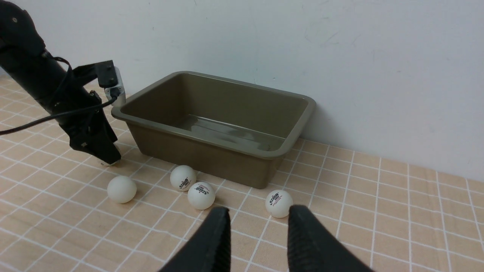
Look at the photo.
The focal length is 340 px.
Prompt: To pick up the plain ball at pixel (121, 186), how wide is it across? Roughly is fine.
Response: around 4 cm

